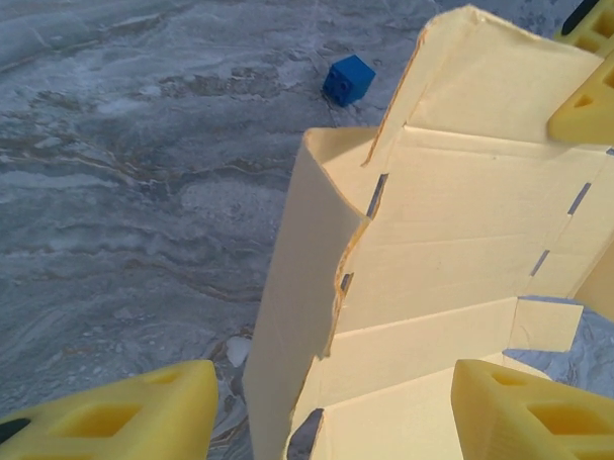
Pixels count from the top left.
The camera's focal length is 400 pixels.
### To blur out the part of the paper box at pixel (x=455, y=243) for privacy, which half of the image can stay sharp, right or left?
left

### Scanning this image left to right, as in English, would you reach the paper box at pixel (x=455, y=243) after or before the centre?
after

